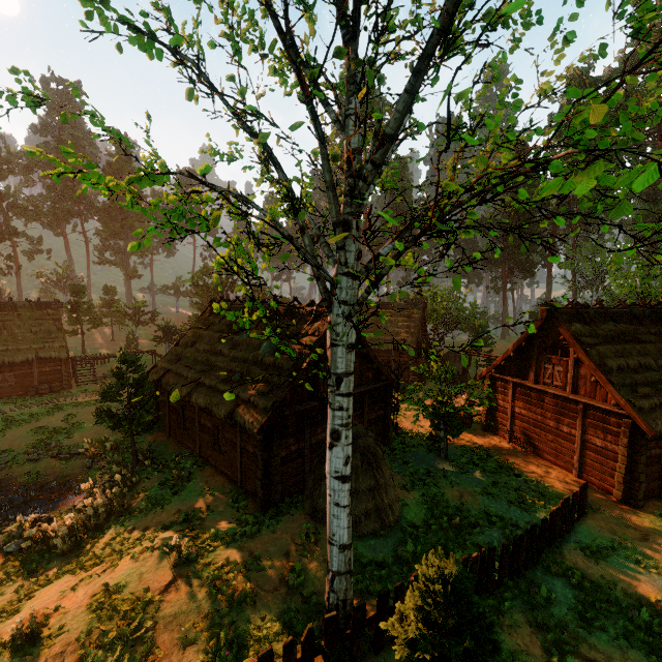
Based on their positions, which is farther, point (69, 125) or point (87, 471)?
point (69, 125)

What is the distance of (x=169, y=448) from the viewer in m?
18.6

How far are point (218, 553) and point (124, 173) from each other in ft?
238

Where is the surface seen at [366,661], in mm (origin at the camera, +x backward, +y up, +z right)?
(-6781, -6771, 731)

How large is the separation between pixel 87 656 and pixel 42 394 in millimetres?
28738

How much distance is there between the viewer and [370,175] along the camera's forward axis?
5762 millimetres

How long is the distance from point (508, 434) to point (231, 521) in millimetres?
15690

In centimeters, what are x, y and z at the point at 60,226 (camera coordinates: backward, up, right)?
(-5834, 1851, -4768)

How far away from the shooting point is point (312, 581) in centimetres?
889

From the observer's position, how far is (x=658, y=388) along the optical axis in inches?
551

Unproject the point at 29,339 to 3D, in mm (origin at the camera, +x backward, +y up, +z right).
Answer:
(-28562, -759, -26019)

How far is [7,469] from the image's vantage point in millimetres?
17828

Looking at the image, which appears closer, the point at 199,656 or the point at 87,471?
the point at 199,656

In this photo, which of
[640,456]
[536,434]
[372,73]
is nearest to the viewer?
[372,73]

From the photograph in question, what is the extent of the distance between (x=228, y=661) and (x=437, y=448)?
14.5m

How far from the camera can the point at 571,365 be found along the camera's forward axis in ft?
51.8

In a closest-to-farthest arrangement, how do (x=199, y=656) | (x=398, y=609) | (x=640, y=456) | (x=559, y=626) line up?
(x=398, y=609) → (x=199, y=656) → (x=559, y=626) → (x=640, y=456)

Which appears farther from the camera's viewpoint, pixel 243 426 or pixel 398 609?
pixel 243 426

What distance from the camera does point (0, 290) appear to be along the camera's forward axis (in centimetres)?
4978

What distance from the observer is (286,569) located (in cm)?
890

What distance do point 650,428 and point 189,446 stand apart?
67.5 ft

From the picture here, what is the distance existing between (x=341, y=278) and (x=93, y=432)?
22.8m

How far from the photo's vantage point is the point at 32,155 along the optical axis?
15.3 feet
